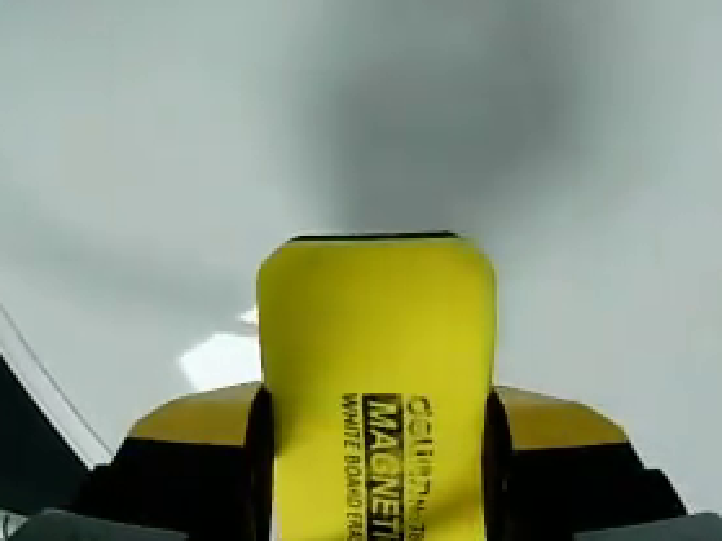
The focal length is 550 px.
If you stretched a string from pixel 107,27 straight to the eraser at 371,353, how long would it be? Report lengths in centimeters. I'd say 17.0cm.
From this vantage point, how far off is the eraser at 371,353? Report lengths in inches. Estimated at 4.0in.
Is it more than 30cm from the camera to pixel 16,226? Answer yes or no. No.
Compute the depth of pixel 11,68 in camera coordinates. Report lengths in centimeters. 18.6cm, roughly.
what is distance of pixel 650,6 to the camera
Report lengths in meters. It's about 0.184m away.
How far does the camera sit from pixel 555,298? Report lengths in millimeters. The camera is 209mm from pixel 555,298.
